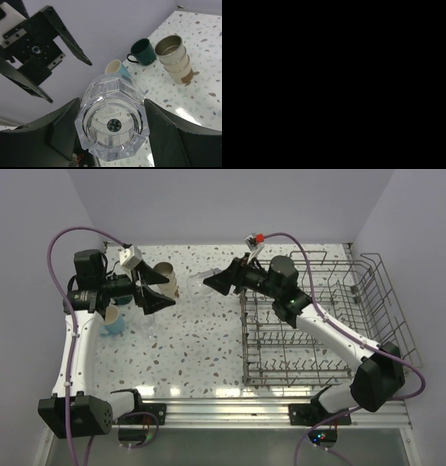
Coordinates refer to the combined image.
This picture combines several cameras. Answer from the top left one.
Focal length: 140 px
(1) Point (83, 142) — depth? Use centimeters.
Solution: It's roughly 12.2 cm from the lens.
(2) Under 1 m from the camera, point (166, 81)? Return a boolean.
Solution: true
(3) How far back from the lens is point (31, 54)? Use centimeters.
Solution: About 25.0 cm from the camera.
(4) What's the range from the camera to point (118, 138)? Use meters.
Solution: 0.123 m from the camera.
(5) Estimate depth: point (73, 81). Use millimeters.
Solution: I'd estimate 723 mm.
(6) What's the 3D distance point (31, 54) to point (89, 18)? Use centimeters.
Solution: About 41.8 cm.
